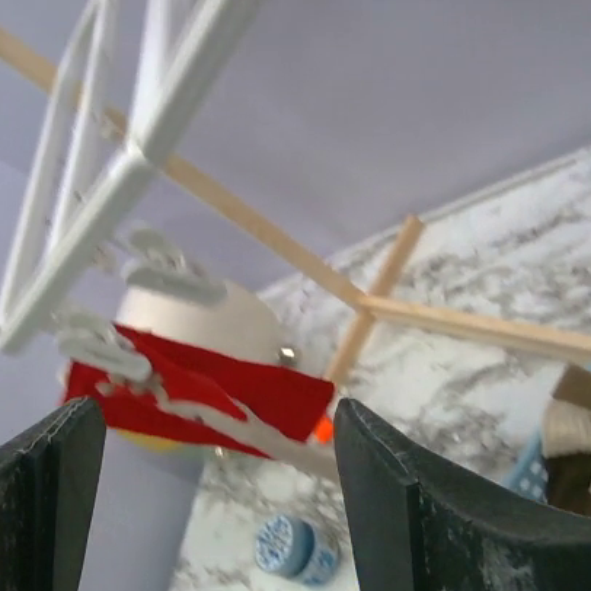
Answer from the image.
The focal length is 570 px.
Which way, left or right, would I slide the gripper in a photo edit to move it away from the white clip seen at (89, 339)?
right
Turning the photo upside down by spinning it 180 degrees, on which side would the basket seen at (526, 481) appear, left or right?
left
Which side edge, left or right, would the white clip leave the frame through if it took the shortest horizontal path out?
left
